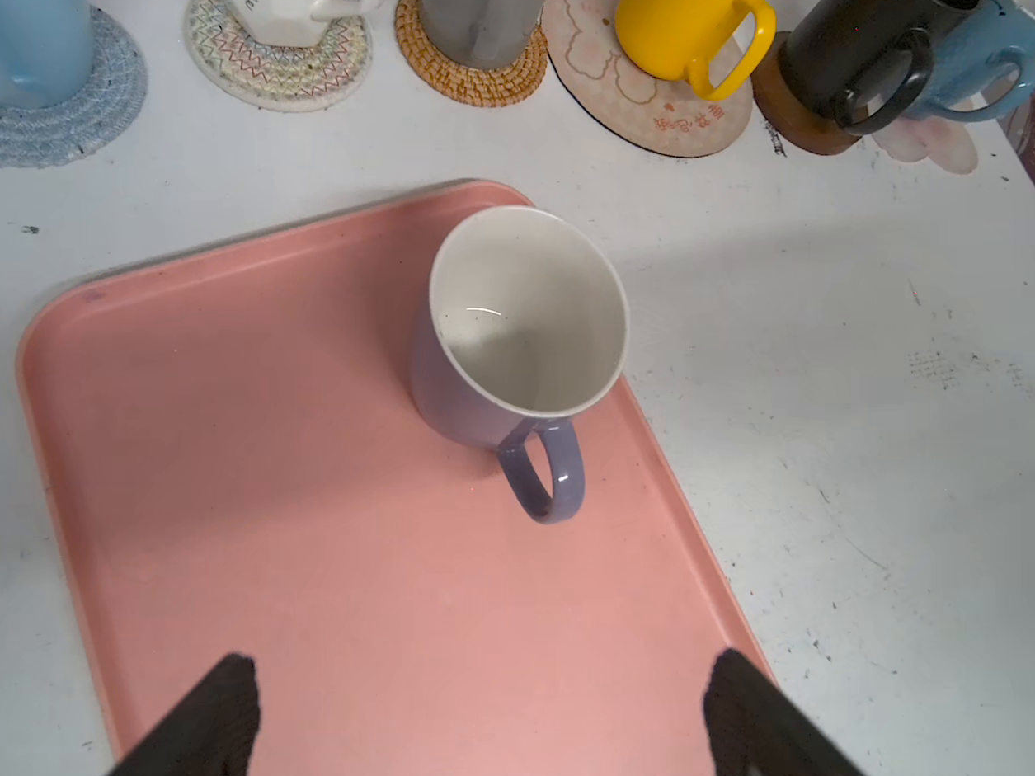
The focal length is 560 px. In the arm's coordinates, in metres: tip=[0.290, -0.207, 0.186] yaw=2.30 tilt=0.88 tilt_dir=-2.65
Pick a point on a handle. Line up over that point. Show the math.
Handle: pixel (556, 505)
Where the gripper would land: (367, 631)
Error right in the image ≈ 0.067 m
Error up in the image ≈ 0.045 m
Image right, in the arm's axes = (cos(yaw), sin(yaw)) = (cos(2.30), sin(2.30)) = (-0.666, 0.746)
Image up, in the arm's axes = (-sin(yaw), cos(yaw)) = (-0.746, -0.666)
Move = error right · image right + error up · image up = 0.067 · (-0.666, 0.746) + 0.045 · (-0.746, -0.666) = (-0.078, 0.020) m
Goal = tip + move = (0.290, -0.207) + (-0.078, 0.020) = (0.212, -0.187) m
Distance to move = √((-0.078)² + 0.020²) = 0.081 m
Already lined up (within 0.02 m)? 0.081 ≥ 0.02, so no
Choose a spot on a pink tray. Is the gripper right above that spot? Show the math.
Pink tray: pixel (484, 656)
Where the gripper would land: (367, 631)
Error right in the image ≈ 0.054 m
Error up in the image ≈ -0.011 m
Image right, in the arm's axes = (cos(yaw), sin(yaw)) = (cos(2.30), sin(2.30)) = (-0.666, 0.746)
Image up, in the arm's axes = (-sin(yaw), cos(yaw)) = (-0.746, -0.666)
Move = error right · image right + error up · image up = 0.054 · (-0.666, 0.746) + (-0.011) · (-0.746, -0.666) = (-0.028, 0.048) m
Goal = tip + move = (0.290, -0.207) + (-0.028, 0.048) = (0.262, -0.159) m
Distance to move = √((-0.028)² + 0.048²) = 0.056 m
Lined up (within 0.02 m)? 0.056 ≥ 0.02, so no
